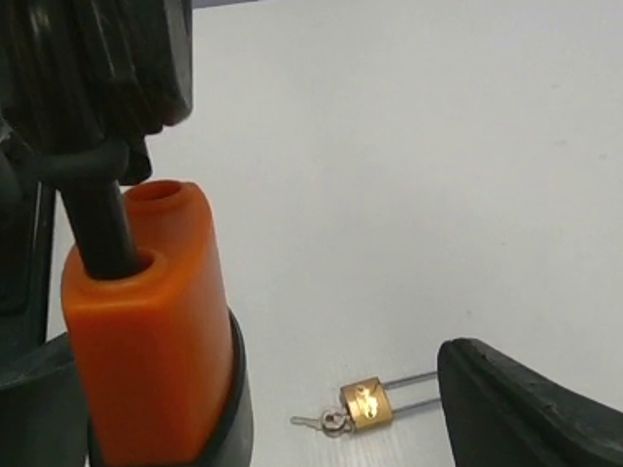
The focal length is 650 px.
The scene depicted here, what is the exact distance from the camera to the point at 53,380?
112 millimetres

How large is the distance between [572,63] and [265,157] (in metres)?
0.312

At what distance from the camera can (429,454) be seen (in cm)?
39.8

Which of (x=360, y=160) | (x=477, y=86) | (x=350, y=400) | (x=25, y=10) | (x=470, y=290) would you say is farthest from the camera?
(x=477, y=86)

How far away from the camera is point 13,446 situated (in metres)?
0.095

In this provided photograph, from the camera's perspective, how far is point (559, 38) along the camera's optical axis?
654mm

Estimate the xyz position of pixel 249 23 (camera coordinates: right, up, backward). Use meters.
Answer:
(-0.065, 0.216, -0.673)

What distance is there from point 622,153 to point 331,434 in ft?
1.149

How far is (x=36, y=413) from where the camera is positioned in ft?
0.345

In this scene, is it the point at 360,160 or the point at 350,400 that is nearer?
the point at 350,400

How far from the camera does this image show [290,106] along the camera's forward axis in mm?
596

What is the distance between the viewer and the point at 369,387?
415 mm

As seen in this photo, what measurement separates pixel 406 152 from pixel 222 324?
483 millimetres

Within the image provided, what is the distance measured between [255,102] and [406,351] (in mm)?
280

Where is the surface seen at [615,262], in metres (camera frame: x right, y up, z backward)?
(0.225, -0.022, -0.487)

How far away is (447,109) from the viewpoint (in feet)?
1.942

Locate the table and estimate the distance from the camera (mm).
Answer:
(497, 124), 579 mm

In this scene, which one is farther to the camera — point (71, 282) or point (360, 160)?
point (360, 160)
